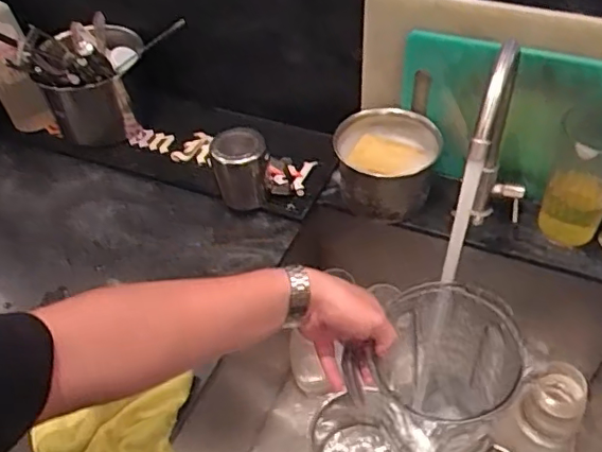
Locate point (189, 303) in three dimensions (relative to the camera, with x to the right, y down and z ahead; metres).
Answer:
(-0.096, 0.067, 0.527)

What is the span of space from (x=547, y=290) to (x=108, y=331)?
0.659 metres

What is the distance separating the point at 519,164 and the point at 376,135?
0.199m

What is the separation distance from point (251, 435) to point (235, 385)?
0.267 ft

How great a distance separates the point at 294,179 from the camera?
0.880 m

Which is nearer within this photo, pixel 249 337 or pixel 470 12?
pixel 249 337

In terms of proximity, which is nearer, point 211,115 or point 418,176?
point 418,176

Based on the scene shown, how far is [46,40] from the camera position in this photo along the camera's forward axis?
881 millimetres

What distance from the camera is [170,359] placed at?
52.1cm

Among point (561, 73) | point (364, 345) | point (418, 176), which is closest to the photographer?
point (364, 345)

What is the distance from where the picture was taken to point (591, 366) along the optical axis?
920mm

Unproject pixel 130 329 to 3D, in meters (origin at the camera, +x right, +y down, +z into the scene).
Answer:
(-0.138, 0.084, 0.497)

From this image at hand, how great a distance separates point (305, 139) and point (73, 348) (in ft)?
1.888

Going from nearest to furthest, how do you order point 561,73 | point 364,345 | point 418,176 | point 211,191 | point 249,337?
point 249,337
point 364,345
point 561,73
point 418,176
point 211,191

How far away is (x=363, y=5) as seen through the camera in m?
0.790

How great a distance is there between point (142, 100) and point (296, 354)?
470 mm

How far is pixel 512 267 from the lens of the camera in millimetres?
898

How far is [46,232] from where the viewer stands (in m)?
0.845

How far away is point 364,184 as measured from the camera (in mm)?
782

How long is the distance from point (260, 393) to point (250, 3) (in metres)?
0.604

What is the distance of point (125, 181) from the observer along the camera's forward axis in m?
0.903

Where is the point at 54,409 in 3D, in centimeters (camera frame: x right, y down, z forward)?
(-19.1, 14.2, 47.6)

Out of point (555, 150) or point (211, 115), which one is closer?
point (555, 150)
